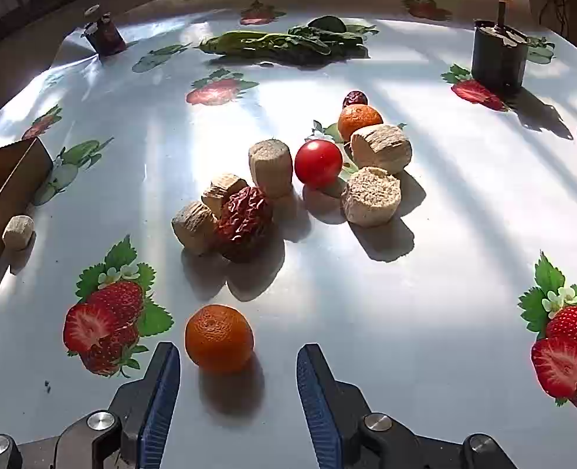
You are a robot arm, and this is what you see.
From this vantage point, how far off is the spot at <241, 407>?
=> 15.0 centimeters or so.
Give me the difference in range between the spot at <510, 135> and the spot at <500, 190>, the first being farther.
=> I'd say 3.7 centimeters.
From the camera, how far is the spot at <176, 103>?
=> Maybe 34.2 centimeters.
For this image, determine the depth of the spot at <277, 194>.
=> I'd estimate 22.8 centimeters.
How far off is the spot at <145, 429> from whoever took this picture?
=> It's 6.9 centimeters away.
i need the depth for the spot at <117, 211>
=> The spot at <117, 211> sits about 24.5 centimeters away.
